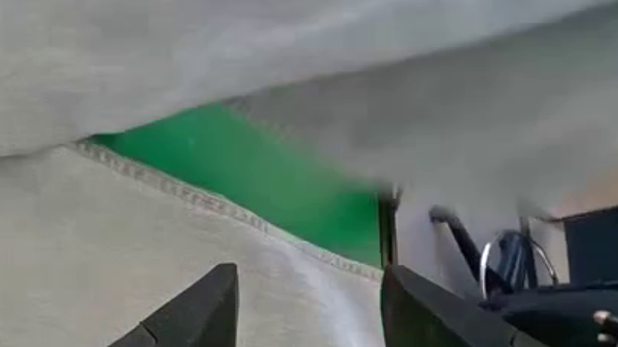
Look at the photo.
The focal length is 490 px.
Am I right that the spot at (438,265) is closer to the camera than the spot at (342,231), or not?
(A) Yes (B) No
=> B
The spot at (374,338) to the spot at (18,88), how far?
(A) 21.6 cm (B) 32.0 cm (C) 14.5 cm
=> B
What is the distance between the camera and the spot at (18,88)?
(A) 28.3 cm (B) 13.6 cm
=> A
